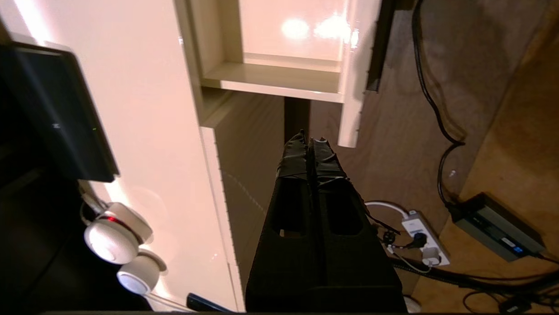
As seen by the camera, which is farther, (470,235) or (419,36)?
(470,235)

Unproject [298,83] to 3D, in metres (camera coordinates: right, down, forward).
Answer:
(0.026, -0.100, 0.403)

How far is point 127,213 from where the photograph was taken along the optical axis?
0.576 m

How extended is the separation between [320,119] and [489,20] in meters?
0.395

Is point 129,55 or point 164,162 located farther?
point 164,162

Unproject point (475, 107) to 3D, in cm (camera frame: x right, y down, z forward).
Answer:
(42.9, -10.9, 64.7)

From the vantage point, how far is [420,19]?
584mm

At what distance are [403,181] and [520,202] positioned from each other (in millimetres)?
279

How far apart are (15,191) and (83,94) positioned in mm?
307

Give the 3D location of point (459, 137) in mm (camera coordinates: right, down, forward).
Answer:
(423, -47, 696)

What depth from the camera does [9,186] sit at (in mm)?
552

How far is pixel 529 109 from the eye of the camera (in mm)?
616

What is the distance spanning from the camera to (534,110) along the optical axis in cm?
61.3

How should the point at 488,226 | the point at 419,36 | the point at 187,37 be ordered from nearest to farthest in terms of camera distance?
the point at 187,37 → the point at 419,36 → the point at 488,226

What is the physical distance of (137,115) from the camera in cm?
43.0

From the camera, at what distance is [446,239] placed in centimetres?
88.7

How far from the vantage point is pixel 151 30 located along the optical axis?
349 mm

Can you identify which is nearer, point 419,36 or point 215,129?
point 215,129

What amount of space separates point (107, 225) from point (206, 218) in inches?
8.57

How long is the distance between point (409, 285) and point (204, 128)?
103.2 centimetres

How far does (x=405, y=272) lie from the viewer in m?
1.046

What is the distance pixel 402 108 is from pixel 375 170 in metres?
0.196

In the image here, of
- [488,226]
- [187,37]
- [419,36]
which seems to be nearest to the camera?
[187,37]
